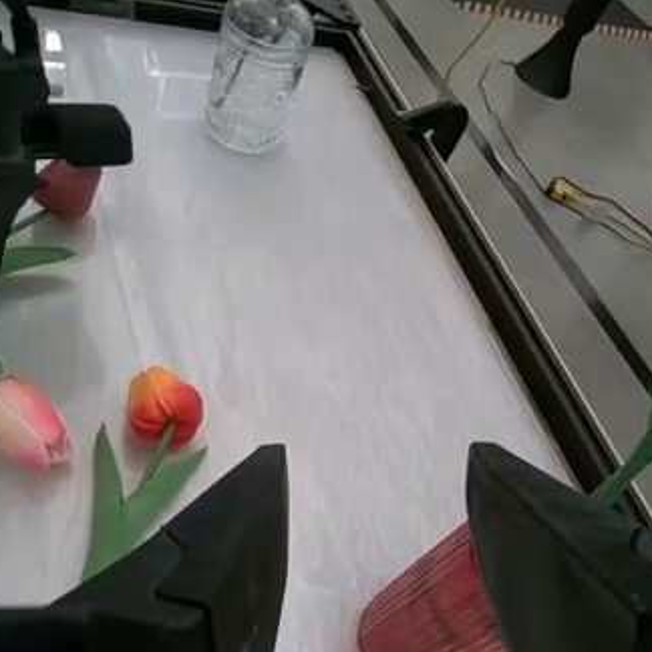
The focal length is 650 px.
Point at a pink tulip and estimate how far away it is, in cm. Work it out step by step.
Position in the image: (19, 423)
Edges: (10, 456), (41, 393)
Size in the image = √((41 - 10)² + (456 - 393)²) = 70 px
True size ≈ 3.0 cm
Distance from the camera = focal length × true size / size in the image = 650 × 3.0 / 70 = 27.9 cm
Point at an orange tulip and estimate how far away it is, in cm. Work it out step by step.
Position in the image: (168, 401)
Edges: (130, 402), (202, 410)
Size in the image = √((202 - 130)² + (410 - 402)²) = 72 px
True size ≈ 3.5 cm
Distance from the camera = focal length × true size / size in the image = 650 × 3.5 / 72 = 31.6 cm
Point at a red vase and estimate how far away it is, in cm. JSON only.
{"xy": [431, 644], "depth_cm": 25.4}
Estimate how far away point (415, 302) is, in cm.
46.2
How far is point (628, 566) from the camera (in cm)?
6.5
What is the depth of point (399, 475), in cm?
36.8
